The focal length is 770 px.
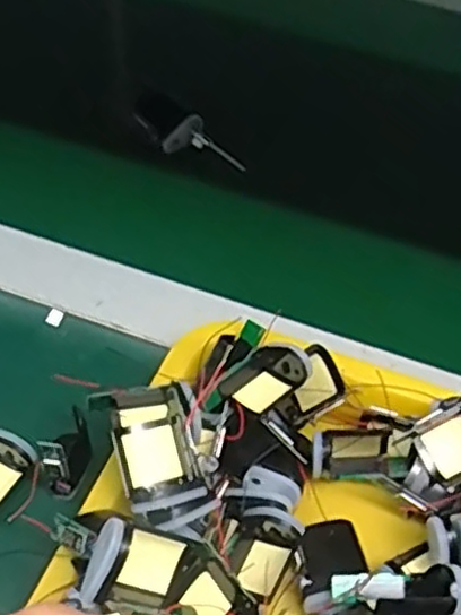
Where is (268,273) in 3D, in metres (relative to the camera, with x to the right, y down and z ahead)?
(0.029, -0.024, 0.591)

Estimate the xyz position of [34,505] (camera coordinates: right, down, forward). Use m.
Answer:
(-0.102, 0.103, 0.389)

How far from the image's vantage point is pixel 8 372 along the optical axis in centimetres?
45.8

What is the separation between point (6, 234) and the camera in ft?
1.733

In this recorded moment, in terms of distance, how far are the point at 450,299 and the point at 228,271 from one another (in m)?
0.166

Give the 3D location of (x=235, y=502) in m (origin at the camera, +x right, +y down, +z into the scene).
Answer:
(0.003, 0.100, 0.386)

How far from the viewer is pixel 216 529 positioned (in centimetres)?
37.9

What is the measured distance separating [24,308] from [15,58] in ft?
1.526

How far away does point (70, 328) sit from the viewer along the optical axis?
1.547ft

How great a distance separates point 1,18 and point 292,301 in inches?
19.00

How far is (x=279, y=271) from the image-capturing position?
588 millimetres

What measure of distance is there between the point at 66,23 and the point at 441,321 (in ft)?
1.702

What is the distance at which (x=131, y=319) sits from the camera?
47.3 cm

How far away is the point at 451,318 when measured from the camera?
1.756ft

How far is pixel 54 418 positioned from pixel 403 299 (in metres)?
0.260

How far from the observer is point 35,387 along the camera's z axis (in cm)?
45.3

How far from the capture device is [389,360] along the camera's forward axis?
46.9cm

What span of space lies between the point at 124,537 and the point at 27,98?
658mm
